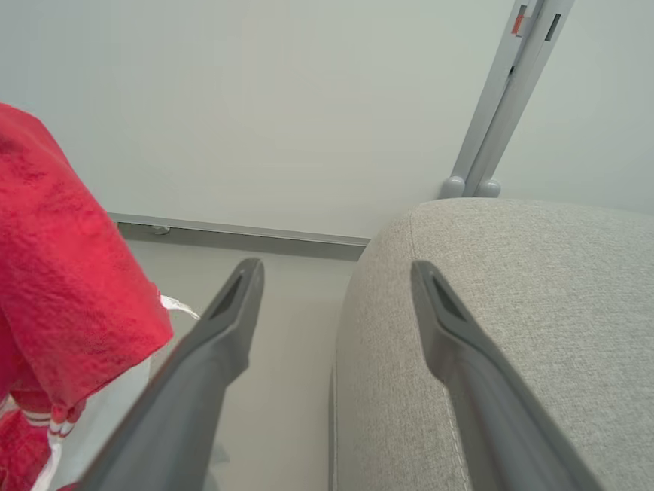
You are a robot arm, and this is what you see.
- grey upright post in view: yes
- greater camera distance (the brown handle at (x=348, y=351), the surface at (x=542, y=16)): not in frame
